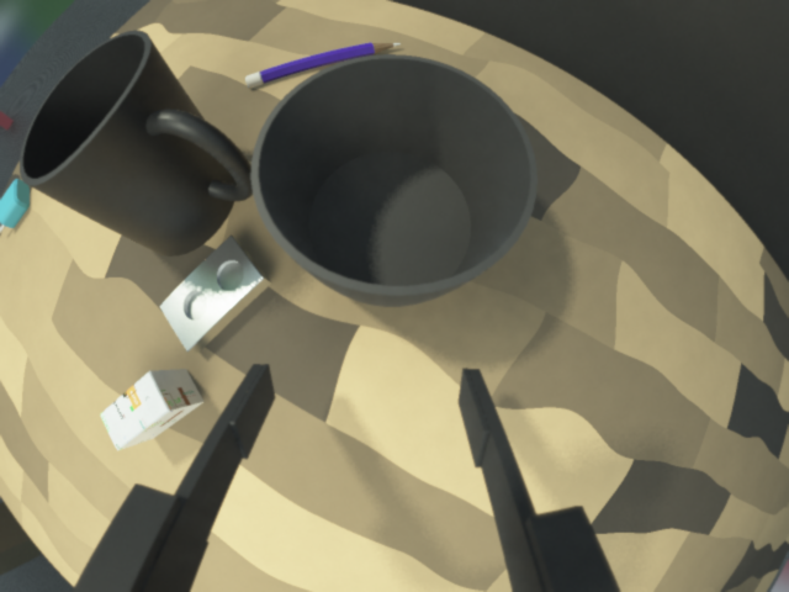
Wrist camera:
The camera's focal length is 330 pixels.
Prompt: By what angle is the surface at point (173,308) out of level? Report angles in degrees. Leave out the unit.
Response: 0

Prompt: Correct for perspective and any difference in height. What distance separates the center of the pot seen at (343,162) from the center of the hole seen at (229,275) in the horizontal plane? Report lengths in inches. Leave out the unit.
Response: 4

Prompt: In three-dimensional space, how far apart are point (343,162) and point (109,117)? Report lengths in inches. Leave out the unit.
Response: 5

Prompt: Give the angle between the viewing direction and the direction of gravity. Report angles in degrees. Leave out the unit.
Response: 10

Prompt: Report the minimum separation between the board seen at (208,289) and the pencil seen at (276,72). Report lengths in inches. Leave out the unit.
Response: 5

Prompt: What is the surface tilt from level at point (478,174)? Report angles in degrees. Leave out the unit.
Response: 84

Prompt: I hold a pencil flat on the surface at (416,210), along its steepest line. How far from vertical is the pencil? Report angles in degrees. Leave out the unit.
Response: 90

